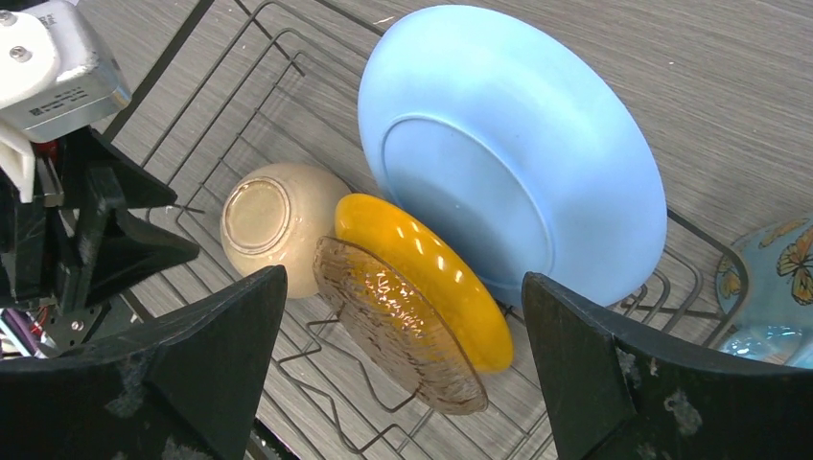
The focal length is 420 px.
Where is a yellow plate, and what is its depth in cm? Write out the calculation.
Pixel: (374, 224)
Edge pixels: (346, 196), (512, 355)
Size in pixels = √((512 − 346)² + (355 − 196)²) = 230 px
Real size ≈ 13.2 cm
Distance from the camera = focal length × real size / size in pixels = 420 × 13.2 / 230 = 24.1 cm
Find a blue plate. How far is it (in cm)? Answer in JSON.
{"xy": [506, 149], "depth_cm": 17.5}
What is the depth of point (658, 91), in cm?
31.9
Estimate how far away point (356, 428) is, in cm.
34.1
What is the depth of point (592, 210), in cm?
16.9
